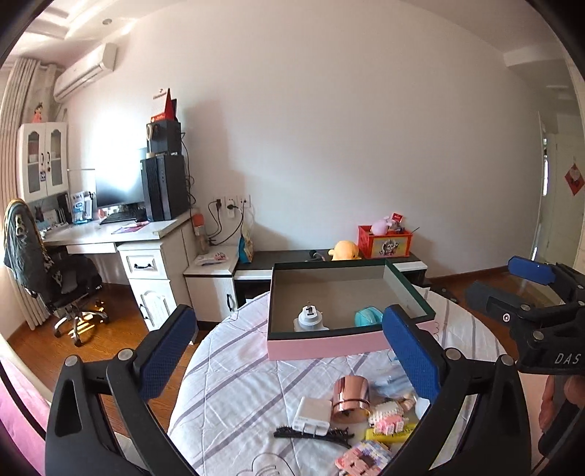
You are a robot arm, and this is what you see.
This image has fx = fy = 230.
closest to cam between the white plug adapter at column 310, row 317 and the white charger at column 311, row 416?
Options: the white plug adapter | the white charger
the white charger
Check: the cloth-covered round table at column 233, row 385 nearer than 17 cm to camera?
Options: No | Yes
No
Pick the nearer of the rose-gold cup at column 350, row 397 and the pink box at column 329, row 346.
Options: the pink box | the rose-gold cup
the rose-gold cup
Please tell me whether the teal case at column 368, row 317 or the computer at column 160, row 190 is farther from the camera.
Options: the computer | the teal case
the computer
